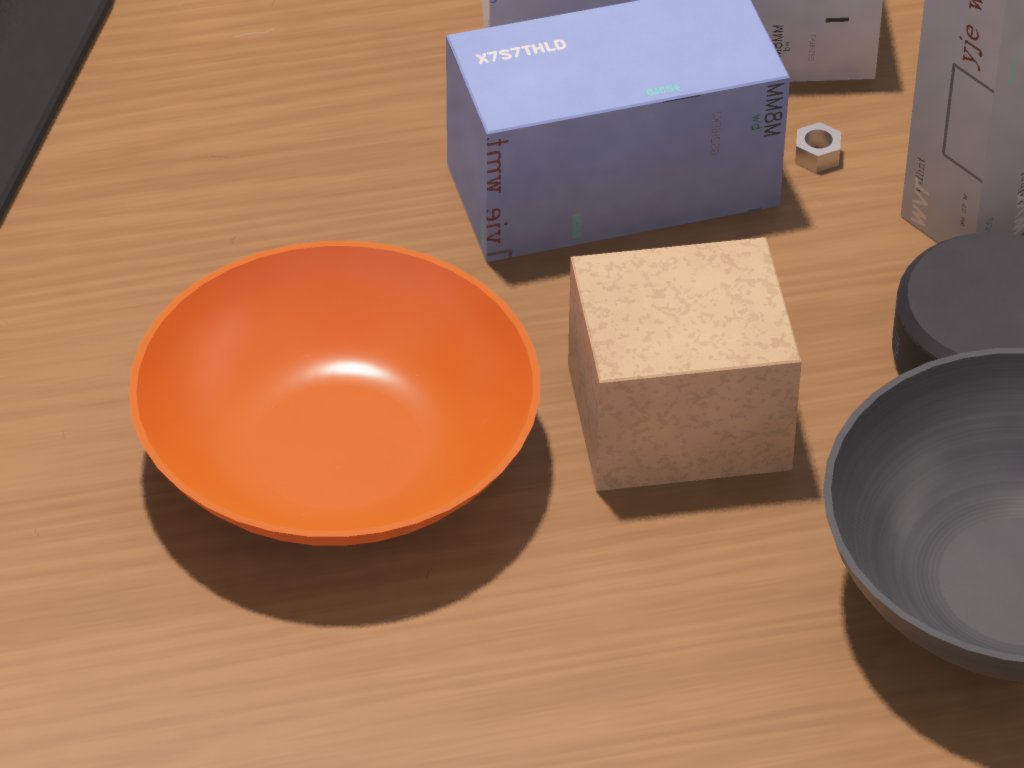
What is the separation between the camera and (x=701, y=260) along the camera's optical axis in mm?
1522

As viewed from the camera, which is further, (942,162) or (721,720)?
(942,162)

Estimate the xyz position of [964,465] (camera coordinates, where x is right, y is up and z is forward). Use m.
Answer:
(0.182, -0.033, 1.513)

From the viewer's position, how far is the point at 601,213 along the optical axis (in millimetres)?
1610

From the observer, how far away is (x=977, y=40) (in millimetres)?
1531

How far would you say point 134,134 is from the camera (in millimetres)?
1667

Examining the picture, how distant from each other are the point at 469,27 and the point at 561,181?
15.6cm

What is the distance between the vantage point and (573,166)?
1585 mm

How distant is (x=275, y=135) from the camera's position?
5.471ft

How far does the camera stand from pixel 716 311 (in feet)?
4.926

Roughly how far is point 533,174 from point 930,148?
16.9cm

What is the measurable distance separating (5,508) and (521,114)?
268mm

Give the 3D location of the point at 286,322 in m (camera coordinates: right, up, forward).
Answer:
(-0.094, 0.026, 1.562)

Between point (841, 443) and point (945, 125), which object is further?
point (945, 125)

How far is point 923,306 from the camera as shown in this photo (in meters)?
1.546

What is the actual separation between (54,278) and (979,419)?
1.305 ft
